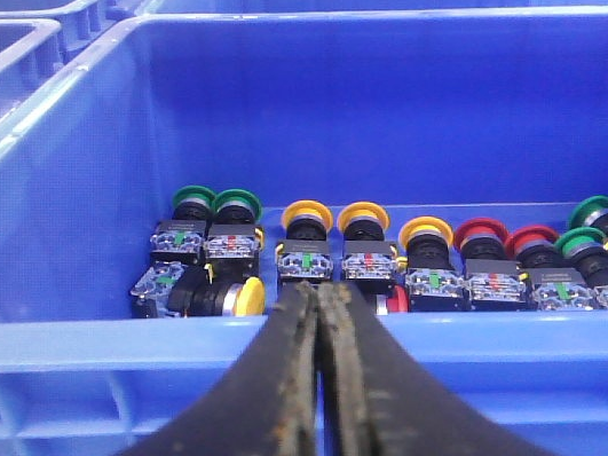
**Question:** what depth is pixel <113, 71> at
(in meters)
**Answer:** 0.342 m

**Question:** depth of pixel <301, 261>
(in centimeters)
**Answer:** 36.9 cm

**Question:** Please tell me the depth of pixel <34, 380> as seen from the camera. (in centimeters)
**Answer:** 15.9 cm

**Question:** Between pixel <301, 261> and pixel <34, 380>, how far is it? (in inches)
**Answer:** 8.8 in

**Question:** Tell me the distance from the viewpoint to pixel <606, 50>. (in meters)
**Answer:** 0.400 m

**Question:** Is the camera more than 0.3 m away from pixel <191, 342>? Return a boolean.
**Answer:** false

